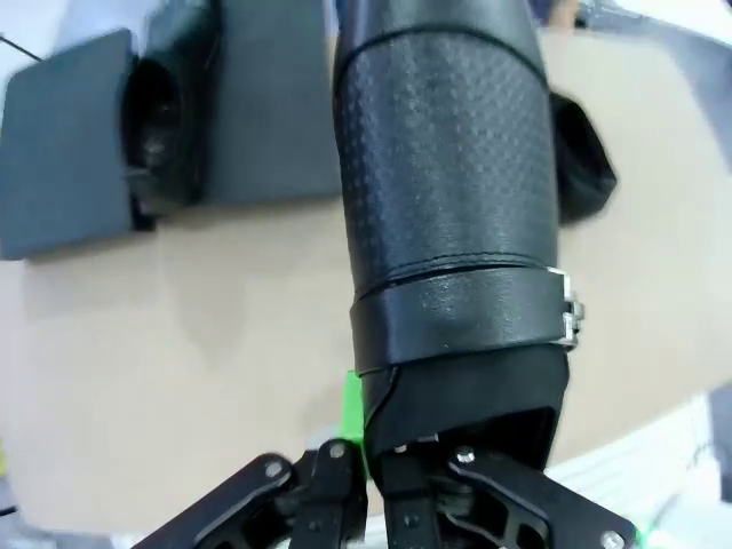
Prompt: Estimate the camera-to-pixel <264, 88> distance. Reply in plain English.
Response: Approximately 38.2 cm.

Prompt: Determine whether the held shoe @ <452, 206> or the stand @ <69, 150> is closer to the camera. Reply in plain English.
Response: The held shoe is closer.

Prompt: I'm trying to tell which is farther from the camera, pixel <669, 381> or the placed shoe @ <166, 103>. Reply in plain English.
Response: It would be pixel <669, 381>.

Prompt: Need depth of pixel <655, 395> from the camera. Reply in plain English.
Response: Roughly 43.8 cm from the viewpoint.

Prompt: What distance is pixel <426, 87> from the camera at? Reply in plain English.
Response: Roughly 10.0 cm from the viewpoint.

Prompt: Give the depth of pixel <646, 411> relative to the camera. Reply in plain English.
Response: Its depth is about 43.3 cm.

